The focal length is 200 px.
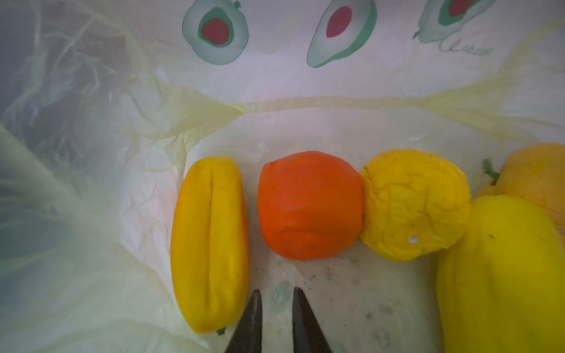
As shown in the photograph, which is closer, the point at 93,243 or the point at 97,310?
the point at 97,310

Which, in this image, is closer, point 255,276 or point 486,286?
point 486,286

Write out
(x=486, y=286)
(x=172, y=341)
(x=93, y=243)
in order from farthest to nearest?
(x=93, y=243) > (x=172, y=341) > (x=486, y=286)

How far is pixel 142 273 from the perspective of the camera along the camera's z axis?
0.523 ft

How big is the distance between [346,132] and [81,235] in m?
0.282

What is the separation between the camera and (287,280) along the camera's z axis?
151 millimetres

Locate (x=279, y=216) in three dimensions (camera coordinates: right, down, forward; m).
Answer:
(0.002, 0.017, 0.120)

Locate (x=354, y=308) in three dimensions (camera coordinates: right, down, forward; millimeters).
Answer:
(54, 80, 139)

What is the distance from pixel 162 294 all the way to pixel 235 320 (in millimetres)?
69

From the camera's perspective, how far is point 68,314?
5.79 inches

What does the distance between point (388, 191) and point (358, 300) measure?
7.7cm

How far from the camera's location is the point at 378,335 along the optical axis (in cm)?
13.0

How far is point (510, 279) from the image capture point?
9.6 centimetres

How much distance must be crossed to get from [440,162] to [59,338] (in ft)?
0.910

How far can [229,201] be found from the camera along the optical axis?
14.0cm

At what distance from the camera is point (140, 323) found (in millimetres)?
141

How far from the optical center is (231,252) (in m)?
0.125

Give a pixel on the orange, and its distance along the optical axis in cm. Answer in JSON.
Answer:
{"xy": [308, 204], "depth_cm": 11.6}
